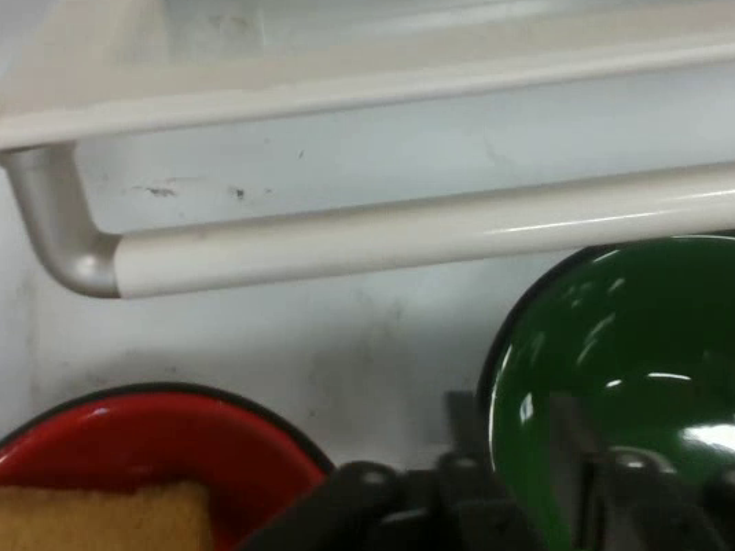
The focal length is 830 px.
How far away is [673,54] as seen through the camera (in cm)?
21.0

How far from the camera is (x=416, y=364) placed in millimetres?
335

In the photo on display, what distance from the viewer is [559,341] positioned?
0.988 ft

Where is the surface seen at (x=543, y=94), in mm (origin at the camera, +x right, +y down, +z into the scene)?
(80, -83, 380)

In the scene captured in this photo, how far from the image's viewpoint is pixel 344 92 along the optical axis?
214 mm

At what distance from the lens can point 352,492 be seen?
12.7 cm

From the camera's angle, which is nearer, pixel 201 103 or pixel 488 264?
pixel 201 103

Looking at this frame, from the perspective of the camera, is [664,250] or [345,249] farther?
[664,250]

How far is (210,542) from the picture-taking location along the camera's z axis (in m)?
0.294

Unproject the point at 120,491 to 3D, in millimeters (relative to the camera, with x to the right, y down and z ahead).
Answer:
(-88, 77, 299)

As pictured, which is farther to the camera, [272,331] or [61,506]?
[272,331]

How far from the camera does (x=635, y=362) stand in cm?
31.8

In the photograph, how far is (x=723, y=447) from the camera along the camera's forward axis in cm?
30.7

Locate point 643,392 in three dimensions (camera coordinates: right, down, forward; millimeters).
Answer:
(105, 45, 318)

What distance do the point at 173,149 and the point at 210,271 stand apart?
167 mm

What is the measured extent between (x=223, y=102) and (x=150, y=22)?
0.089 metres

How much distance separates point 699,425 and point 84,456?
0.222m

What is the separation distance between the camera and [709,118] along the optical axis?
0.368 metres

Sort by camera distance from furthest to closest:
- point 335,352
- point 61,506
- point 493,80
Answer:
point 335,352 > point 61,506 > point 493,80

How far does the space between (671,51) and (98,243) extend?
0.162 m

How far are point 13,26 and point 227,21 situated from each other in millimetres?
108

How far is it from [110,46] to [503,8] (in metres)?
0.214

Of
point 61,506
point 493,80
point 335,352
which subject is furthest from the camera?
point 335,352
